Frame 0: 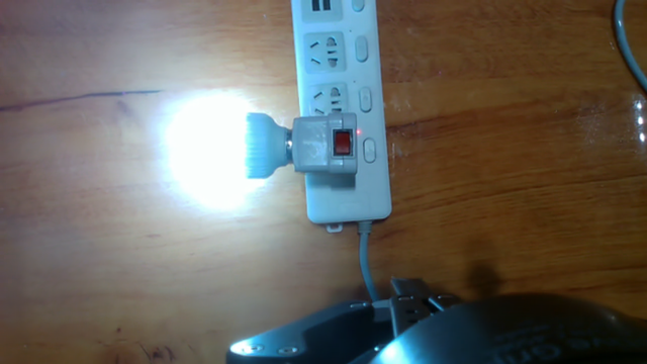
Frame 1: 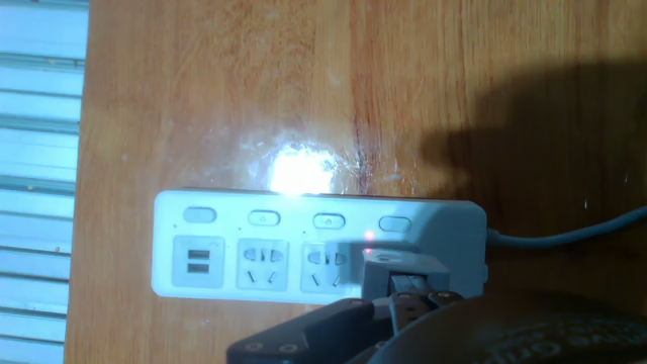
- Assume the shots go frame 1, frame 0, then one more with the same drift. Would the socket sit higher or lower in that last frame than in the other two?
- Higher.
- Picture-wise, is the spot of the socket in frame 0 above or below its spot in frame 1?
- Above.
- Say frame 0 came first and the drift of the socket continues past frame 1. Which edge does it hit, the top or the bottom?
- The bottom.
